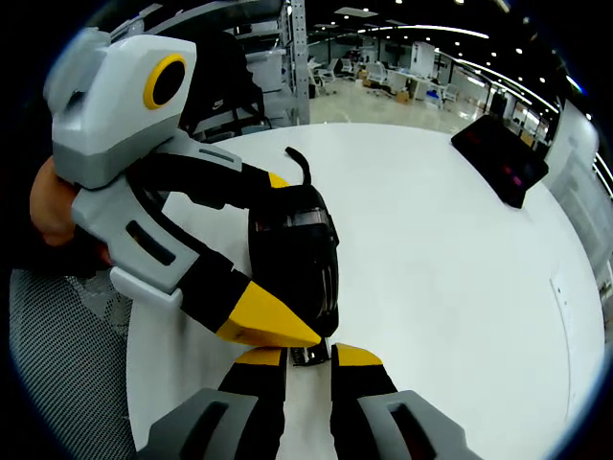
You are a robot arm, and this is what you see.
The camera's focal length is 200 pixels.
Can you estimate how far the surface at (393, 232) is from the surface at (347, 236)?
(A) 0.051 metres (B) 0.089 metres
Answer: (A)
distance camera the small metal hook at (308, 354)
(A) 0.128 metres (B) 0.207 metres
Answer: (A)
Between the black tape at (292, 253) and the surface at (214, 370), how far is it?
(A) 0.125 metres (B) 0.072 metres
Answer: (A)
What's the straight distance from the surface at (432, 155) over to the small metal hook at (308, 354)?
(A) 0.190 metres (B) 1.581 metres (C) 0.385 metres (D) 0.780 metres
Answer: (C)
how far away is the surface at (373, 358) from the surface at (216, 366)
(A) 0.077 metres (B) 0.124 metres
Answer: (B)
